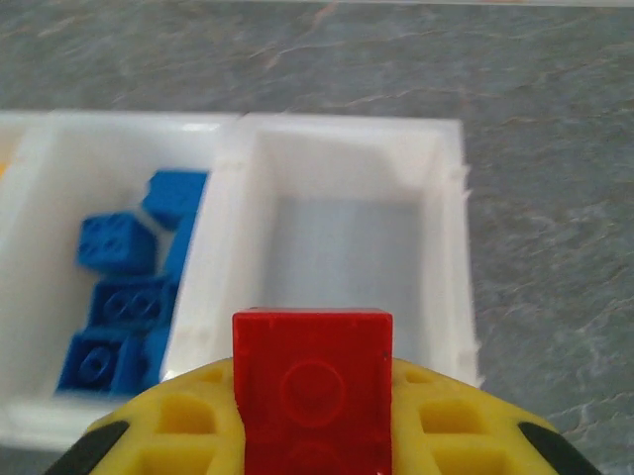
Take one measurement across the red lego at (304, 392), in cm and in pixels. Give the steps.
True size: about 2.7 cm
Edge pixels: (234, 392), (390, 392)
Size in pixels = 390 - 234 = 156 px
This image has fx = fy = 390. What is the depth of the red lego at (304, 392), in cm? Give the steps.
Distance = focal length * true size / size in pixels = 390 * 2.7 / 156 = 6.8 cm
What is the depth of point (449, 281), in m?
0.17
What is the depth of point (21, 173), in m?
0.21
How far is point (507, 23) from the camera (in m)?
0.34
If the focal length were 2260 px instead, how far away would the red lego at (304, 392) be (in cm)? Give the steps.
Distance = focal length * true size / size in pixels = 2260 * 2.7 / 156 = 39.1 cm
